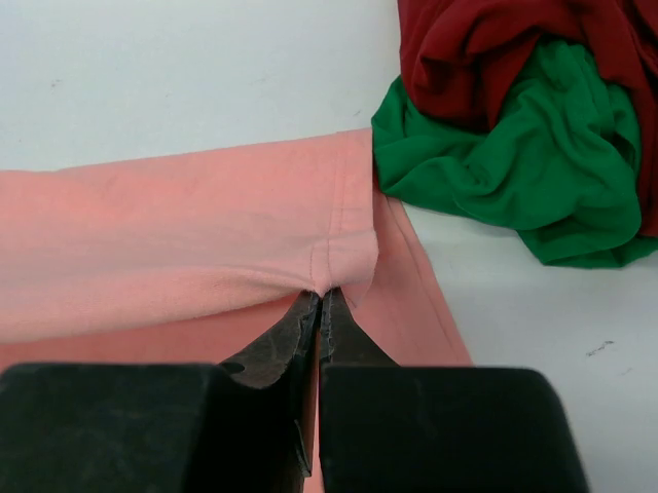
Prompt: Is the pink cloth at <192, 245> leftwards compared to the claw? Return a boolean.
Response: True

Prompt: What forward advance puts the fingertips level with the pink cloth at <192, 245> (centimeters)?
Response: Roughly 8.2 centimeters.

